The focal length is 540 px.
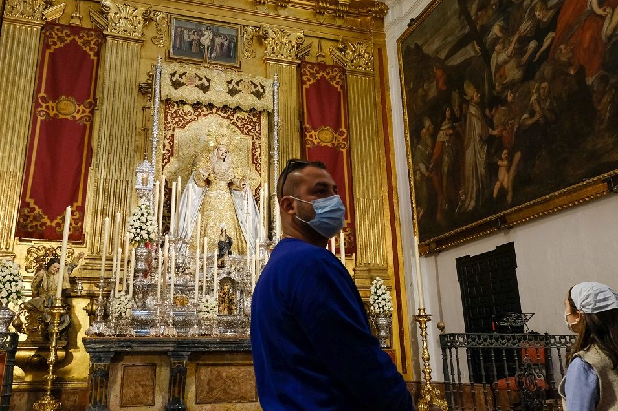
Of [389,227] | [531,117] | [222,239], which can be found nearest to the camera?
[531,117]

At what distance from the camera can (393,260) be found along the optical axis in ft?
32.1

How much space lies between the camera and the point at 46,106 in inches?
331

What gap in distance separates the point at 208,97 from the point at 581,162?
5776 mm

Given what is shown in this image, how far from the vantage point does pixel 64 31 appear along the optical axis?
8812 mm

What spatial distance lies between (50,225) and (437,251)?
6095 mm

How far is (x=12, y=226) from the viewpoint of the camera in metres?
7.70

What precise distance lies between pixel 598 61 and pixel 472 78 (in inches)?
92.0

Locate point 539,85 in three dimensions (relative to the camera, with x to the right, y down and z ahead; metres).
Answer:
(2.87, -1.50, 6.84)

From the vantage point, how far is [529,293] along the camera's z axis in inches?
274

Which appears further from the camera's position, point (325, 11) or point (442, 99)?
point (325, 11)

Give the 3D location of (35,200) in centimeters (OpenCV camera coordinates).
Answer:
(-416, -8, 795)

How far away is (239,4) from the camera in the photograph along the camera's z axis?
10146 mm

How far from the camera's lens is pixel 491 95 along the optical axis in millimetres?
7757

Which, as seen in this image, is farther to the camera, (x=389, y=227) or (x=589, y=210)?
(x=389, y=227)

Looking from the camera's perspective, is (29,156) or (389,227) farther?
(389,227)

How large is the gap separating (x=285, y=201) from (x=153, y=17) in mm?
8472

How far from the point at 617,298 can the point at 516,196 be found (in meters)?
4.77

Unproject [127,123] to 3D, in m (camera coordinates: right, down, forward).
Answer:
(-3.00, -1.36, 8.70)

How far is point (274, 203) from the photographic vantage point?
9.05 metres

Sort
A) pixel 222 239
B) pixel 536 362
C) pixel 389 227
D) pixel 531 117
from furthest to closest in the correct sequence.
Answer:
pixel 389 227
pixel 222 239
pixel 531 117
pixel 536 362

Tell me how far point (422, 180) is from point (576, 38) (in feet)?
11.7

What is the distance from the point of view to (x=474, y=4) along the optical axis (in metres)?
8.29
